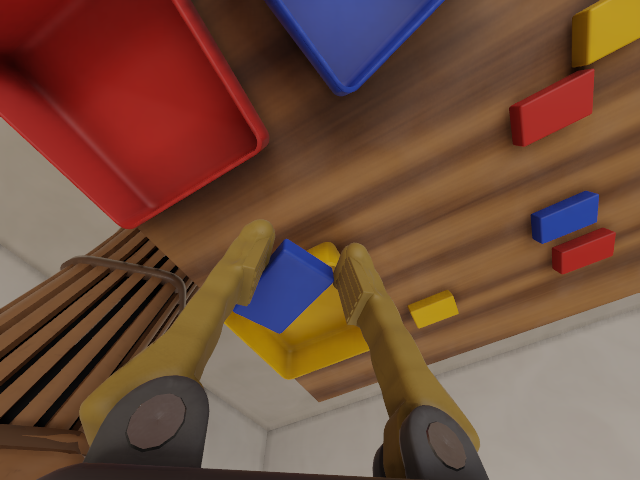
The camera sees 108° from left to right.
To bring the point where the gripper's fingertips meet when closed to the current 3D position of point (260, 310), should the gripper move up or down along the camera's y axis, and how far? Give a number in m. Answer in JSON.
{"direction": "down", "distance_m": 0.034}

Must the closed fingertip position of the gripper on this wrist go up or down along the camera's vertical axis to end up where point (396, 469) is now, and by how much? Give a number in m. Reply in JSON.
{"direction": "down", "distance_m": 0.049}

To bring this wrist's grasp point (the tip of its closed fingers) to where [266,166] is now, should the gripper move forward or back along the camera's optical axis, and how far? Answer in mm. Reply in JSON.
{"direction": "forward", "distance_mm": 81}

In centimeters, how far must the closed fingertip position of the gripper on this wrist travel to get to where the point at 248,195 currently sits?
12.3

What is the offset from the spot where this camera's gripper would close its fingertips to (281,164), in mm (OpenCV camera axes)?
(-27, -79, 81)

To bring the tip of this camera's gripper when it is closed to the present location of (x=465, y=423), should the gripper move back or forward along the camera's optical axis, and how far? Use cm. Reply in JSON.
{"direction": "back", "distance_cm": 7.1}

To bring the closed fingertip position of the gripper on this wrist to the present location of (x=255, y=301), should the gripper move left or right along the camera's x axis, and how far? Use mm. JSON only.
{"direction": "left", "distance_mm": 30}

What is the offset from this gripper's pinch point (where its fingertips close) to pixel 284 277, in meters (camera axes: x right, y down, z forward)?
(-0.011, 0.012, -0.006)

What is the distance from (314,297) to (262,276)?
0.108 ft

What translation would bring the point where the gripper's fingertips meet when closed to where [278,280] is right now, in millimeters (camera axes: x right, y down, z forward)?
(-15, 14, -5)

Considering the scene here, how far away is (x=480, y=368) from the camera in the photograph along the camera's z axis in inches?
64.71

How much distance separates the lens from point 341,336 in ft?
1.031

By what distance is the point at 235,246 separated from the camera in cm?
10.5

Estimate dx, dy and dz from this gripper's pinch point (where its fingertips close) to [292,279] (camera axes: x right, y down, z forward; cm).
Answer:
(-0.7, 1.4, -0.5)

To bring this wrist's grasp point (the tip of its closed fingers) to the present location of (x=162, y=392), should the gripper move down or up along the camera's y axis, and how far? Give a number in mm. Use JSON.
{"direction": "down", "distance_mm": 23}

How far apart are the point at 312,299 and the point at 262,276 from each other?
0.033 m

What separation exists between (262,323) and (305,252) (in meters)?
0.054

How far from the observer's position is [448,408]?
0.067 metres

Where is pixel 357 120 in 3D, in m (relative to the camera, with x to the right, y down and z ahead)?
(0.032, -0.104, 0.201)

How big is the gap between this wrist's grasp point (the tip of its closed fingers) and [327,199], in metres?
0.112
